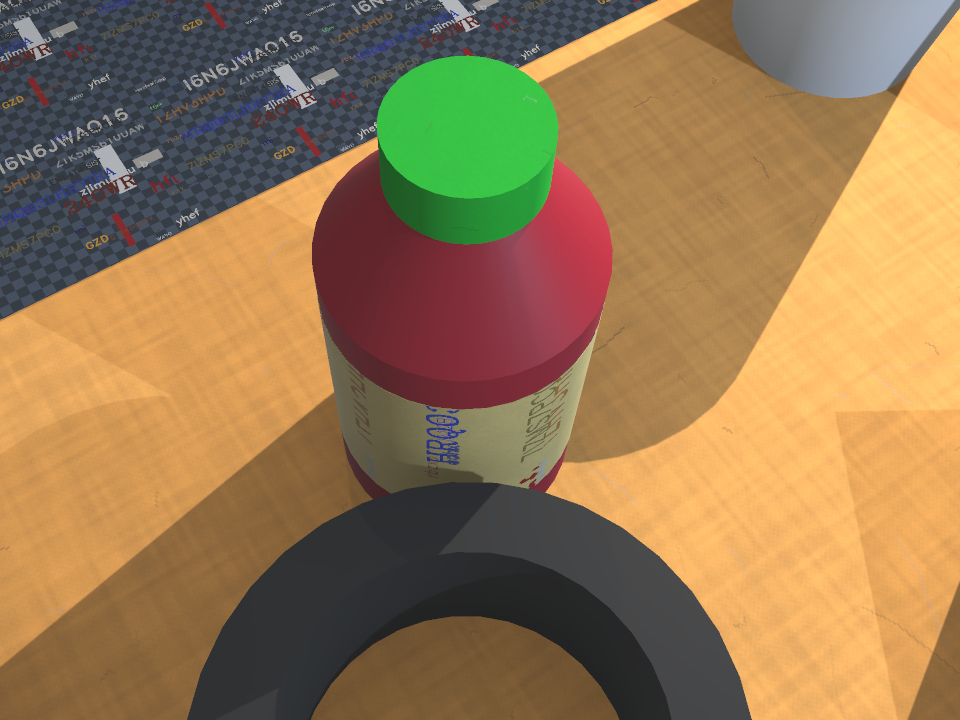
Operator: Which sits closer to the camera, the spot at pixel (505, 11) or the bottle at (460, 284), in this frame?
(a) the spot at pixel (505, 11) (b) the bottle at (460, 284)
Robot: (b)
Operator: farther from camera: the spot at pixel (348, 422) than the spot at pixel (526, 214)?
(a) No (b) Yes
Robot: (b)
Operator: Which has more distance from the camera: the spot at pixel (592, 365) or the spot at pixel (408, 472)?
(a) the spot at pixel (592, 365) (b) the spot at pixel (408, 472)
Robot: (a)
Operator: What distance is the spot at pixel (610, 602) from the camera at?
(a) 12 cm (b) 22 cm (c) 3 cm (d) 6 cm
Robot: (b)
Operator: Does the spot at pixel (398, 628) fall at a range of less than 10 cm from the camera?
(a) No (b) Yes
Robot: (a)
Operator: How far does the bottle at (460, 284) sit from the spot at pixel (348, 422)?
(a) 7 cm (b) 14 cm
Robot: (a)
